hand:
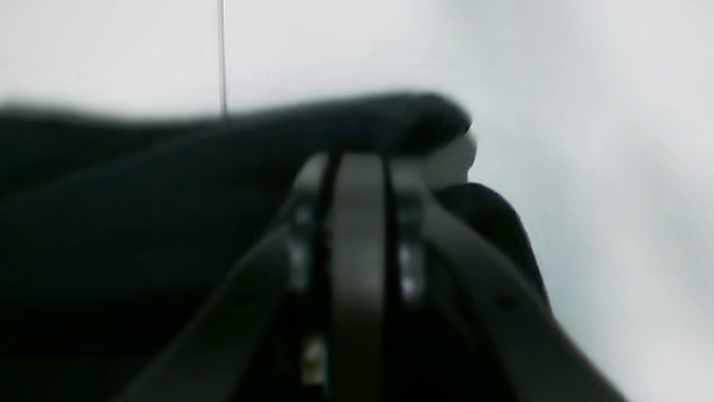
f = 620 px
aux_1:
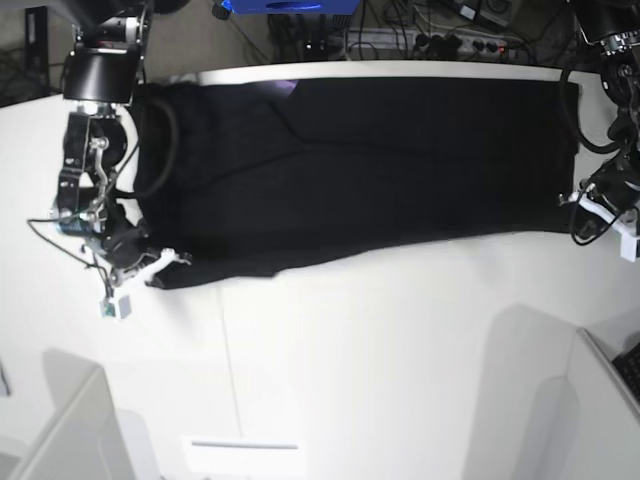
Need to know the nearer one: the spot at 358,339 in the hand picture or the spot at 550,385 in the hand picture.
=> spot at 550,385 in the hand picture
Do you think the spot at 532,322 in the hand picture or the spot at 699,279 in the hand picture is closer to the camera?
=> spot at 532,322 in the hand picture
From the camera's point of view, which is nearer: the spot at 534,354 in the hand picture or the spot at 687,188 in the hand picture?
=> spot at 534,354 in the hand picture
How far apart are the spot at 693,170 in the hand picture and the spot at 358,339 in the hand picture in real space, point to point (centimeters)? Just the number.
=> 18.5
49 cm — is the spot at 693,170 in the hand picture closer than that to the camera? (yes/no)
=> yes
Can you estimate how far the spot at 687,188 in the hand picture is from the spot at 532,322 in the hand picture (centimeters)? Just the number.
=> 17.9
